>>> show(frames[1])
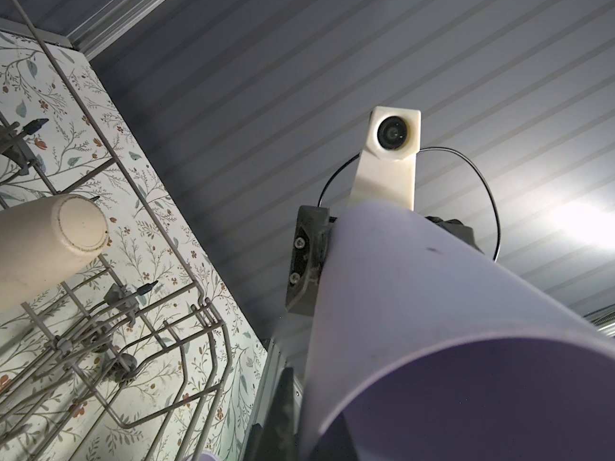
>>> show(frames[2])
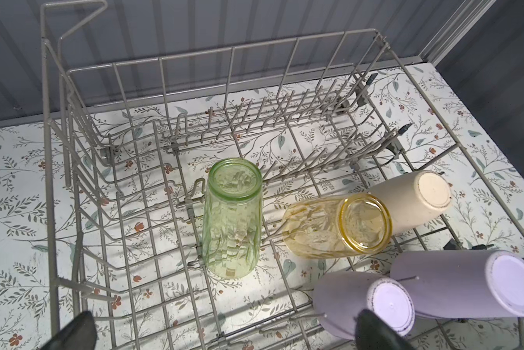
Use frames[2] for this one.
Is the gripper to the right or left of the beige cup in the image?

Left

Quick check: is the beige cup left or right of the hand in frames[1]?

Left

